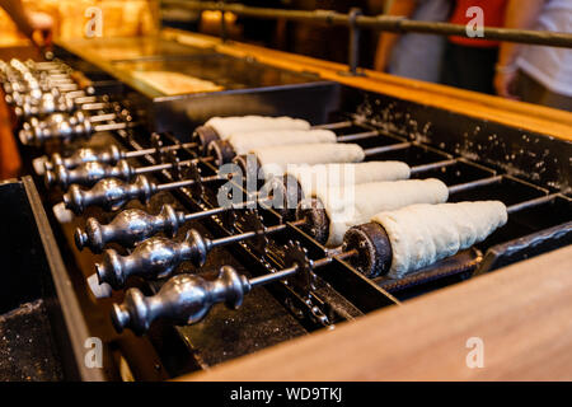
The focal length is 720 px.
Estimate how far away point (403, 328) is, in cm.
45.3
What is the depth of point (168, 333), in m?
0.572
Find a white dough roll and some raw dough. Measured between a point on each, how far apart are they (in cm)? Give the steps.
White dough roll: at (374, 201), depth ≈ 67.8 cm
Raw dough: at (437, 232), depth ≈ 63.2 cm
Gap in the image plane ≈ 5.7 cm
Depth gap = 67.8 - 63.2 = 4.6 cm
Straight-line distance = sqrt(gap in the image plane^2 + depth gap^2) = sqrt(5.7^2 + 4.6^2) = 7.3 cm
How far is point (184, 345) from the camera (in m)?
0.556
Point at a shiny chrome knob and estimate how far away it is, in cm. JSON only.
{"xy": [181, 300], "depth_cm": 51.2}
